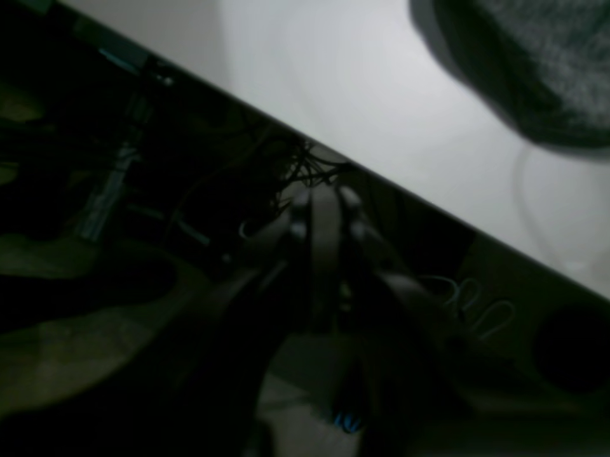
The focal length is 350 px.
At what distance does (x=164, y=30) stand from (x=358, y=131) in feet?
0.380

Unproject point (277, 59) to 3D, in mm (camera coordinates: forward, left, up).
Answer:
(185, 14, 90)

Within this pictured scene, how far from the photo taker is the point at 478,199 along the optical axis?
0.607ft

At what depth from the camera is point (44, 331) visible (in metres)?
0.942

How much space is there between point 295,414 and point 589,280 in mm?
934

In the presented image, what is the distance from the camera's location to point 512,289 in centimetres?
91.5

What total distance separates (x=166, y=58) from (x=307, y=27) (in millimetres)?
77

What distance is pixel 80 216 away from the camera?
2.944 feet

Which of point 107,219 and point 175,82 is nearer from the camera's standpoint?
point 175,82

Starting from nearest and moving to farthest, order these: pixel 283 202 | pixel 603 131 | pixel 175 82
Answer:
1. pixel 603 131
2. pixel 175 82
3. pixel 283 202

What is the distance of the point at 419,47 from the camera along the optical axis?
0.600ft

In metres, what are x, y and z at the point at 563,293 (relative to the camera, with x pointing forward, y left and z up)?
(0.904, -0.702, -0.177)

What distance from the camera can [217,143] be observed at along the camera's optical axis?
868mm

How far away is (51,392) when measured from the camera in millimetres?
943

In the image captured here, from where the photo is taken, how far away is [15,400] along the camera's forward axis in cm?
94.7

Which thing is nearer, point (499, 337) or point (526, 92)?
point (526, 92)

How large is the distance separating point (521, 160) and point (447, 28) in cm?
8.2

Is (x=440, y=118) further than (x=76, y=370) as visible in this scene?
No

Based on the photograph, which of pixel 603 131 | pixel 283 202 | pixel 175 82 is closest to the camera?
pixel 603 131

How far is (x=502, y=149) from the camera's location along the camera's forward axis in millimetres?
184

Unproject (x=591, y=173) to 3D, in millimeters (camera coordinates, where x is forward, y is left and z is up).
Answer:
(183, -157, 30)

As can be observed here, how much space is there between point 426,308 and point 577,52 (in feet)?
0.627
